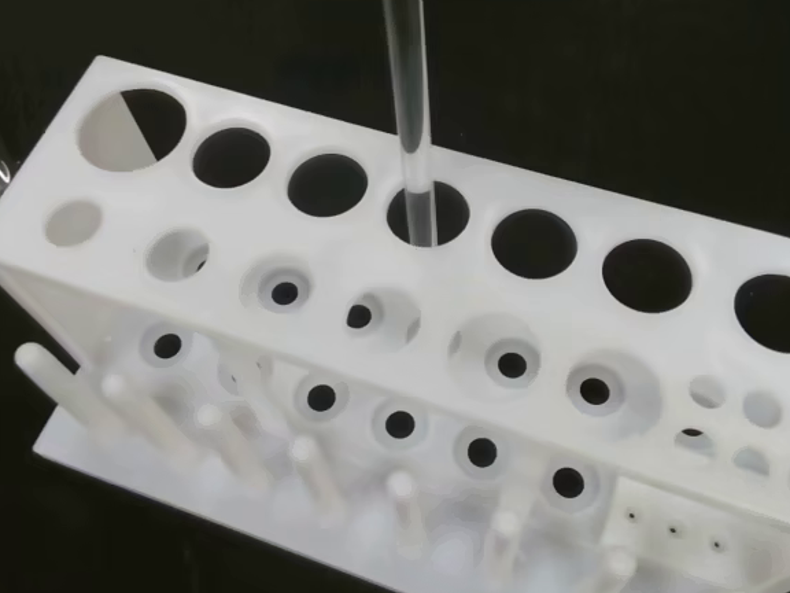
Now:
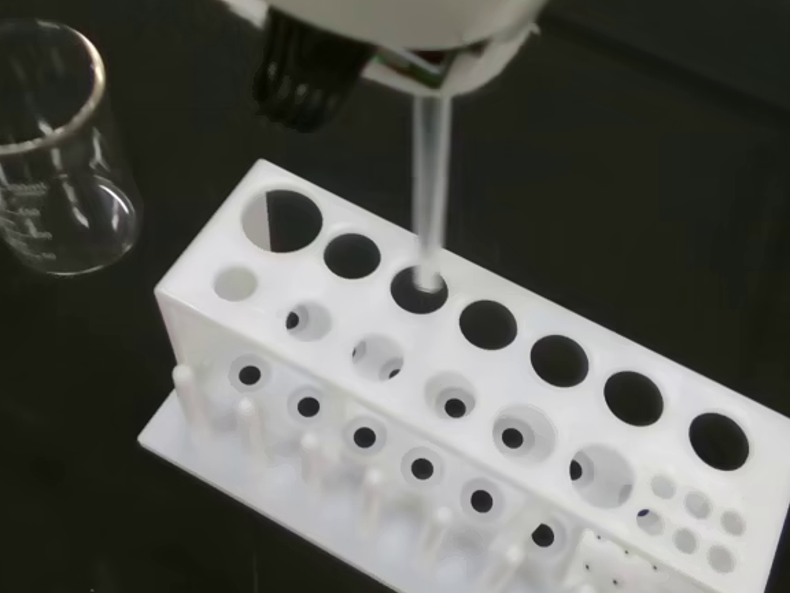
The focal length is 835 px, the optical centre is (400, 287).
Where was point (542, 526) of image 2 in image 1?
[564, 471]
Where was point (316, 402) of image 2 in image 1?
hidden
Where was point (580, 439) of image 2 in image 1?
[578, 348]
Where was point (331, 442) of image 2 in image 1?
[267, 412]
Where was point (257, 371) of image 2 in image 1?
[176, 339]
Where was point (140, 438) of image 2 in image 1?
[36, 449]
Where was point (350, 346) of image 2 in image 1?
[237, 278]
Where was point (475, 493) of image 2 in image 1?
[473, 443]
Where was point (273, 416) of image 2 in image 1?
[200, 392]
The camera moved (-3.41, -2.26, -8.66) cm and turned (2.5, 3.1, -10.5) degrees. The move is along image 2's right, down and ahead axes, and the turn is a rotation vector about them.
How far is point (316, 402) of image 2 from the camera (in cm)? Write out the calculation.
In image 1: hidden, so can't triangulate
Depth ≈ 37.5 cm
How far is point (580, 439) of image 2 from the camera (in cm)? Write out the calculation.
In image 1: (578, 348)
Lens distortion: small
Corrected for the turn = (578, 348) rotated by (-2.5, -3.1, 10.5) degrees = (515, 411)
Shift in x = 515 − 580 = -65 px
Pixels from centre = 515 − 400 = 115 px
Depth = (focal length × move right − pixels from centre × move ahead) / shift = (835 × (-3.41) − 115 × (-8.66)) / (-65) = (-2847.35 − (-995.9)) / (-65) = -1851.45 / (-65) = 28.5 cm
